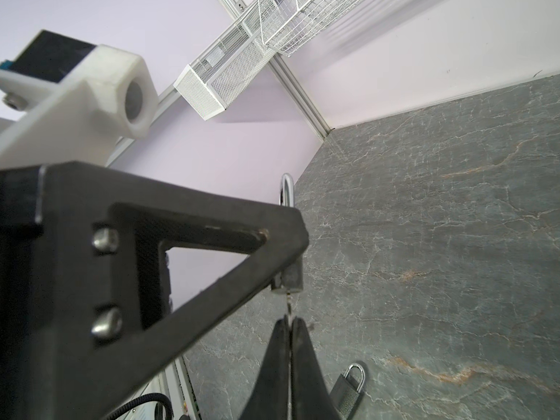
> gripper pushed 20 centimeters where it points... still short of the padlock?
No
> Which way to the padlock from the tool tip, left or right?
Right
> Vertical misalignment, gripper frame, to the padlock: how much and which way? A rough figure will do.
Down by 23 centimeters
